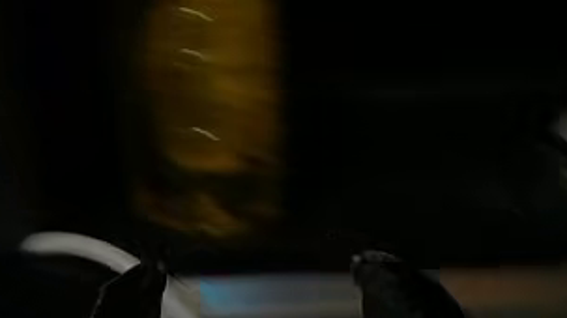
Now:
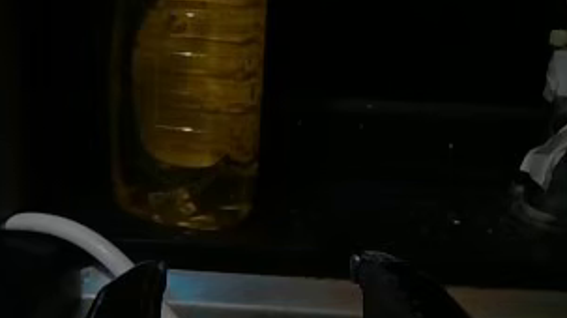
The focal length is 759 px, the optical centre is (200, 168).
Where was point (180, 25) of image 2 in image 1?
[180, 23]
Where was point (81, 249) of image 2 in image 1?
[102, 266]
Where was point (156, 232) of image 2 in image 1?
[179, 240]
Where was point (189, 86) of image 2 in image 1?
[198, 86]
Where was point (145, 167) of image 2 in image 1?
[164, 175]
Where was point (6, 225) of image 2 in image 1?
[22, 248]
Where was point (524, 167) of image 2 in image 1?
[562, 133]
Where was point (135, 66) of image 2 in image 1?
[143, 72]
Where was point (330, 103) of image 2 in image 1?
[351, 89]
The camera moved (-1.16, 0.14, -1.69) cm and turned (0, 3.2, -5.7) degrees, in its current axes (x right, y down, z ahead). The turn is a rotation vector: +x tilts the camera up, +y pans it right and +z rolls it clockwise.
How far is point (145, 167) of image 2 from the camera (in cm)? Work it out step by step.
Same point in image 1: (164, 175)
Lens distortion: small
Corrected for the turn = (164, 175) rotated by (0, -3.2, 5.7) degrees = (121, 169)
Disparity in x = 121 - 145 = -24 px
Pixels from centre = 121 - 200 = -79 px
Depth = (focal length * move right - pixels from centre * move ahead) / disparity = (759 * (-1.16) - (-79) * (-1.69)) / (-24) = (-880.44 - 133.51) / (-24) = -1013.95 / (-24) = 42.2 cm
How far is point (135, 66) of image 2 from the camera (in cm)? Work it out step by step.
Same point in image 1: (143, 72)
Lens distortion: small
Corrected for the turn = (143, 72) rotated by (0, -3.2, 5.7) degrees = (110, 64)
Disparity in x = 110 - 135 = -25 px
Pixels from centre = 110 - 200 = -90 px
Depth = (focal length * move right - pixels from centre * move ahead) / disparity = (759 * (-1.16) - (-90) * (-1.69)) / (-25) = (-880.44 - 152.1) / (-25) = -1032.54 / (-25) = 41.3 cm
